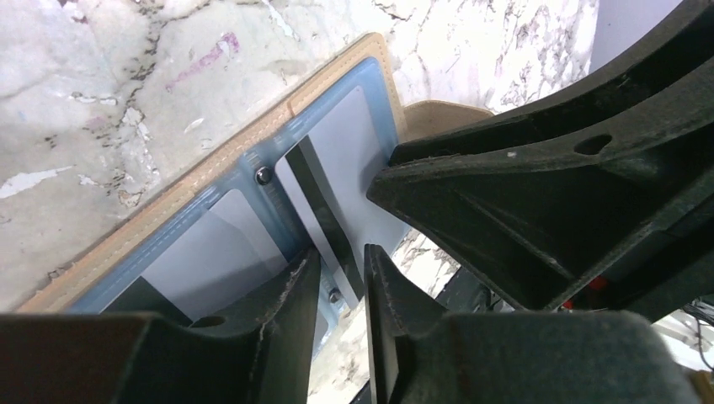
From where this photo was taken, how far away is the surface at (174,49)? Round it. 10 cm
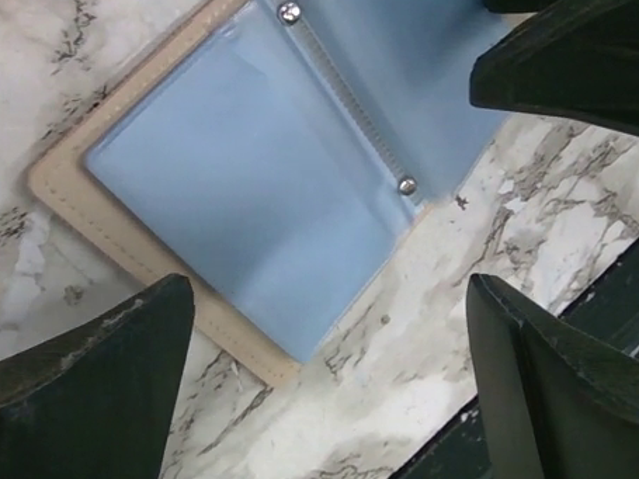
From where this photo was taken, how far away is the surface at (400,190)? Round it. 21 cm
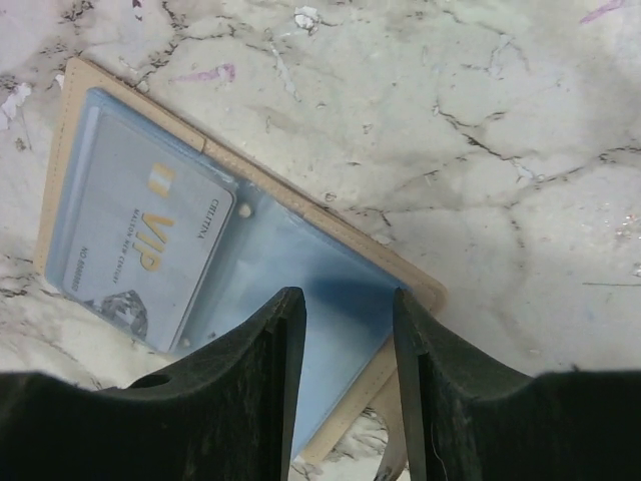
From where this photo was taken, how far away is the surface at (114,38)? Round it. 16 cm
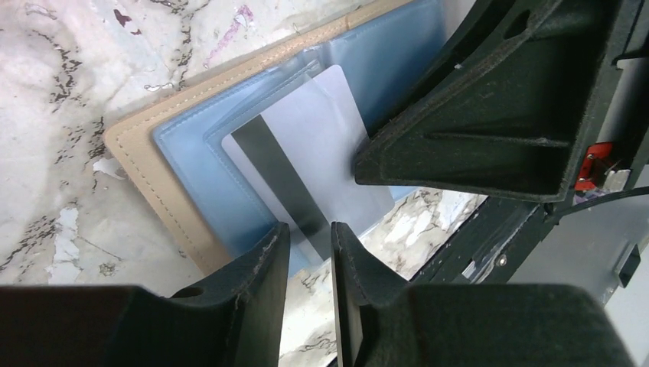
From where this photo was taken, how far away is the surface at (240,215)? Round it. 13 cm
